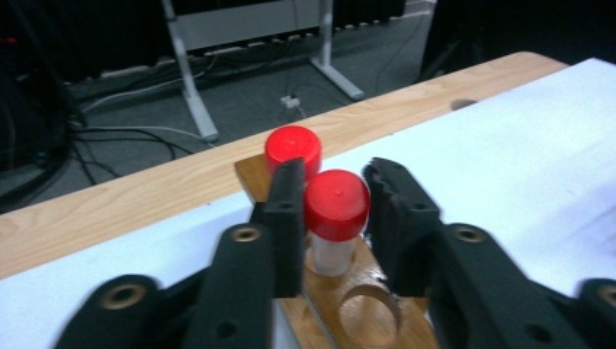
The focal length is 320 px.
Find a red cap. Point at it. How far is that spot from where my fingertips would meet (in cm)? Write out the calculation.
Where the fingertips would meet: at (336, 193), depth: about 11.2 cm
Red cap: at (336, 199), depth: about 8.4 cm
Forward = object depth - fingertip depth = 8.4 - 11.2 = -2.8 cm
Right of the fingertips: about -0.3 cm
Down from the fingertips: about 0.0 cm
Distance = sqrt(forward^2 + right^2 + down^2) = sqrt((-2.8)^2 + (-0.3)^2 + 0.0^2) = 2.8 cm
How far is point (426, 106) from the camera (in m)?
0.416
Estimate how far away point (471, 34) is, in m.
1.311
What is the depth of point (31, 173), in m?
1.182
